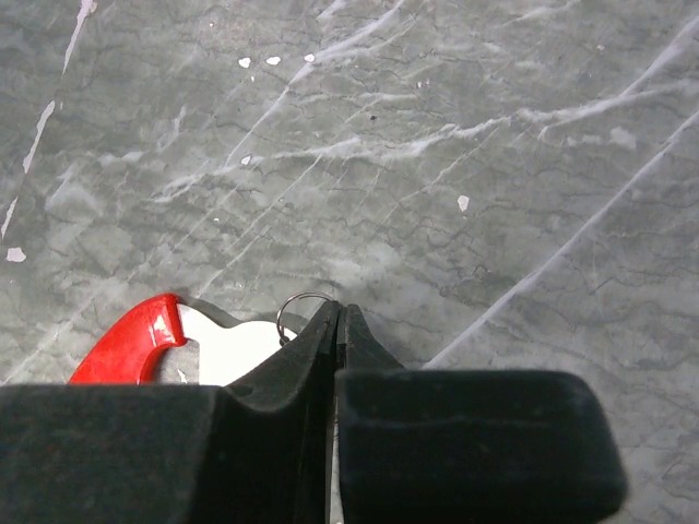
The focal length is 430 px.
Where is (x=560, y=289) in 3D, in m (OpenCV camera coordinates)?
(0.068, 0.010, 0.143)

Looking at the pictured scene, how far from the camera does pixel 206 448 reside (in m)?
0.031

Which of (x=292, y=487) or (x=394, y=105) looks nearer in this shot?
(x=292, y=487)

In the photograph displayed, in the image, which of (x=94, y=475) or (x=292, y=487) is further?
(x=292, y=487)

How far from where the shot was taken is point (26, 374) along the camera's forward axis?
0.572 feet

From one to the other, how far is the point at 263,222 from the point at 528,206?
92 mm

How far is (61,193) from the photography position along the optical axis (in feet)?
0.552

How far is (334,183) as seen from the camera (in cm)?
15.2

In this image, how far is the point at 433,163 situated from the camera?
0.147 m

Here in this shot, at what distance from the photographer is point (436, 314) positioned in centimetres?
14.9

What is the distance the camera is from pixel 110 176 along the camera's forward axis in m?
0.165

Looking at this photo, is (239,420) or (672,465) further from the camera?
(672,465)

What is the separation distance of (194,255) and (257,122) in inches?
2.15

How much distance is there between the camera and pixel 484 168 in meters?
0.144

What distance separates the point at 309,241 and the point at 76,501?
0.420 ft

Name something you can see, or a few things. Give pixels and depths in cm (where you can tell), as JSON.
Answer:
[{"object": "fob", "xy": [137, 337], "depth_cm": 16.0}, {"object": "thin ring", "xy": [297, 307]}]

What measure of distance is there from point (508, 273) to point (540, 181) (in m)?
0.032

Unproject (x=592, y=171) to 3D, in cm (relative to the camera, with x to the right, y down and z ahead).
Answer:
(7.7, -2.8, 14.0)
